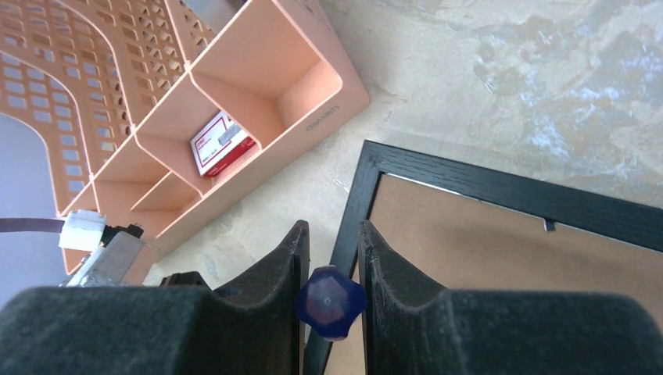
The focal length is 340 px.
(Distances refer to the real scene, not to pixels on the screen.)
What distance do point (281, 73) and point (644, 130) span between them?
9.46 inches

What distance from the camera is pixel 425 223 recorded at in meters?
0.219

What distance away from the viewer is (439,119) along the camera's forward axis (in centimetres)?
23.3

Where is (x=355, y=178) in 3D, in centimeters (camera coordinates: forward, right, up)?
(24.2, 1.2, 1.1)

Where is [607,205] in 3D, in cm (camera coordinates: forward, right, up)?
(16.8, 13.5, -0.6)

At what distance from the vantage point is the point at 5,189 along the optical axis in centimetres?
44.6

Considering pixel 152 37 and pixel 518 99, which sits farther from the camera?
pixel 152 37

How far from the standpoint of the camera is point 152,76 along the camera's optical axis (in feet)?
1.045

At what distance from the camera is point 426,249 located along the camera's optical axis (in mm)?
218

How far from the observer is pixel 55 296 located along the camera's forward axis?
1.33 inches

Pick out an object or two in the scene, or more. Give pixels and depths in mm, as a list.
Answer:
- screwdriver [330,300]: 98 mm

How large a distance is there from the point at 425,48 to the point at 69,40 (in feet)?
1.238

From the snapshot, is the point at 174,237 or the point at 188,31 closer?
the point at 188,31

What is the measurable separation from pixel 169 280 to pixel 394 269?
0.198m

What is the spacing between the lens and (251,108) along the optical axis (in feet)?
0.897

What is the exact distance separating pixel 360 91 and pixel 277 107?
0.300 feet

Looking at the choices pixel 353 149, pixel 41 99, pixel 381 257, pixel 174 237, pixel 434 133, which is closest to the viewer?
pixel 381 257

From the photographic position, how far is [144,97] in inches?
12.07
